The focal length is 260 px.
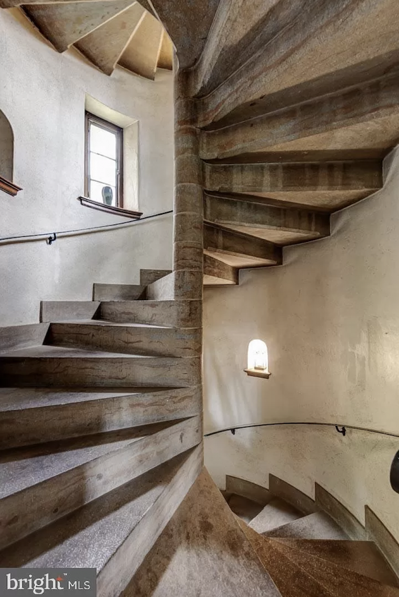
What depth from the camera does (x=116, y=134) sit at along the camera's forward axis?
3.05 m

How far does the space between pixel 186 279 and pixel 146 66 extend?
2.78 meters

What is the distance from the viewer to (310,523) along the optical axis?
88.3 inches

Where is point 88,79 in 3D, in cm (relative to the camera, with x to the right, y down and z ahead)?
(-111, -218, 261)

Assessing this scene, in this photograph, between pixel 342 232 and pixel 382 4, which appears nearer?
pixel 382 4

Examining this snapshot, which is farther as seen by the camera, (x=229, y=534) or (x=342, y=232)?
(x=342, y=232)

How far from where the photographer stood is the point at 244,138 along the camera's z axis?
1.61 meters

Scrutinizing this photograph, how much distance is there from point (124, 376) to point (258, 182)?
58.8 inches

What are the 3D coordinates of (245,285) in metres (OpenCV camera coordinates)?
(0.53, -0.15, 3.03)

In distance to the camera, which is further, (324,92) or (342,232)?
(342,232)

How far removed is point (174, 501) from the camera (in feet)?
4.20

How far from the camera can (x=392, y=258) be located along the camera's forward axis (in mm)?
1661

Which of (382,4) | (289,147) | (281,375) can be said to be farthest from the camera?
(281,375)

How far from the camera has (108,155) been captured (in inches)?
117

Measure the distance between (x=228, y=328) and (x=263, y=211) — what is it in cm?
158

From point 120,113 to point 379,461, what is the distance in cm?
394

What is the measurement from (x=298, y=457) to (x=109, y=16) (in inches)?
174

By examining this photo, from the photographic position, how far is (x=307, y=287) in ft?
8.12

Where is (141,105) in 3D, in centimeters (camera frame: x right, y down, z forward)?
(-66, -220, 299)

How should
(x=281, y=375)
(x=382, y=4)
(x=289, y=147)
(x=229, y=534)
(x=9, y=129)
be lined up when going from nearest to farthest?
(x=382, y=4) → (x=229, y=534) → (x=289, y=147) → (x=9, y=129) → (x=281, y=375)

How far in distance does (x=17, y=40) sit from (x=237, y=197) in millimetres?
2043

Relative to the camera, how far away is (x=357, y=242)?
1.98 meters

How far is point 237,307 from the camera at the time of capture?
310cm
